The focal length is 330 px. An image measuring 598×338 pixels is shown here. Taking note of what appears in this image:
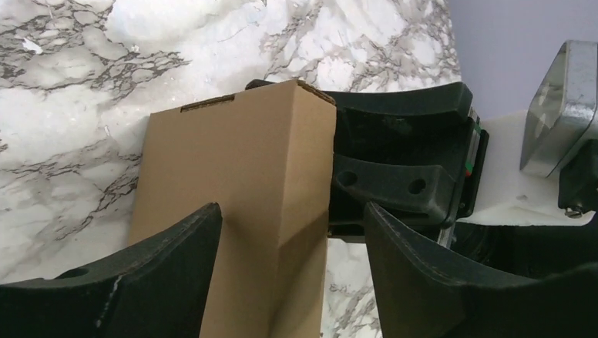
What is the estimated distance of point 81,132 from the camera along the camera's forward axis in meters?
0.203

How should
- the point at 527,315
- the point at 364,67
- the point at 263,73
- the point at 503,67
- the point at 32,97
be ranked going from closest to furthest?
the point at 527,315
the point at 32,97
the point at 263,73
the point at 364,67
the point at 503,67

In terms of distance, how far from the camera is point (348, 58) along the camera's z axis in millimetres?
389

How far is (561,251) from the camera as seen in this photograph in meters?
0.172

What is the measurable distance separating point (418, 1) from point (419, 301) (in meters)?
0.558

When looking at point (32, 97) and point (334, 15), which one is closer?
point (32, 97)

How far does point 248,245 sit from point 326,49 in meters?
0.278

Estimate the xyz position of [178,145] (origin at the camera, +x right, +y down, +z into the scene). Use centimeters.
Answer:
(-6.8, -1.3, 19.1)

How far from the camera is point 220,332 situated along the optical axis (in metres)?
0.141

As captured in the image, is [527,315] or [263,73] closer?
[527,315]

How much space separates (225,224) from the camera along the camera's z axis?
0.152 metres

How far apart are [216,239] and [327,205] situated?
5.1 cm

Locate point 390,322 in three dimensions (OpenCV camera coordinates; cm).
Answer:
(2.9, 4.9, 10.4)

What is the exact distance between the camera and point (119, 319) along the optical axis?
6.9cm

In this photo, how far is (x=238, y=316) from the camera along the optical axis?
0.137 metres

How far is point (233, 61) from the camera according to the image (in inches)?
11.01

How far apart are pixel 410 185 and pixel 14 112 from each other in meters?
0.209

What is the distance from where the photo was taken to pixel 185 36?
0.820 feet

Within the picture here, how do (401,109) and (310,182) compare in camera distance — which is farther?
(401,109)

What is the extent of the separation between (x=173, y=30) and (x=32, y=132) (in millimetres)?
114

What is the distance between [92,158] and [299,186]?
0.143 meters

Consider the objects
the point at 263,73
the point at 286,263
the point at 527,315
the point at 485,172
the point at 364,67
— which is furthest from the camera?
the point at 364,67

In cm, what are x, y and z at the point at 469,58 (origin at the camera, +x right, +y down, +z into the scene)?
(33.6, -21.9, 64.4)
